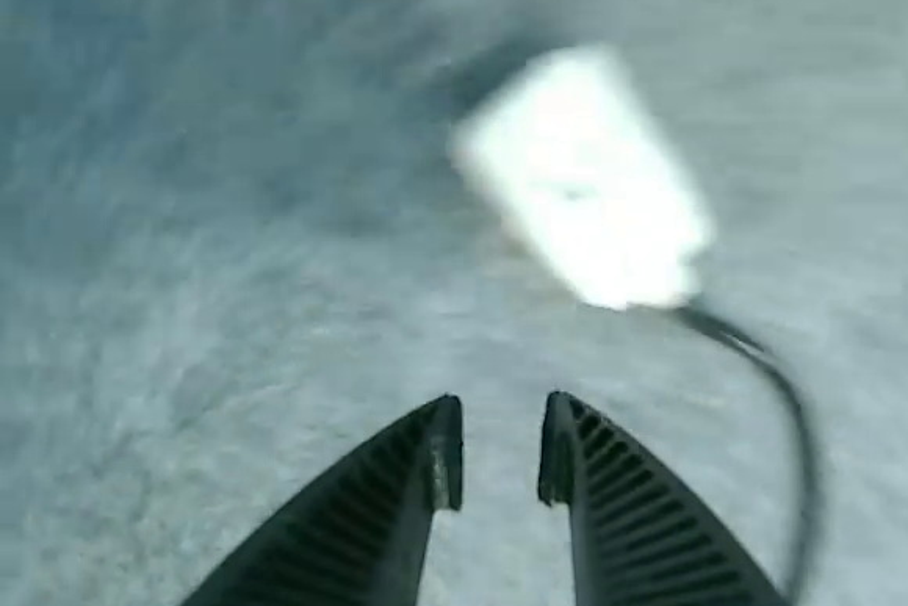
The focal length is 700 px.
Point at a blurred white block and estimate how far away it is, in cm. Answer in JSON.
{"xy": [587, 174], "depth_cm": 16.3}
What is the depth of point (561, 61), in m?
0.157
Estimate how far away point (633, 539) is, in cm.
9.4
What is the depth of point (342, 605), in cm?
8.4
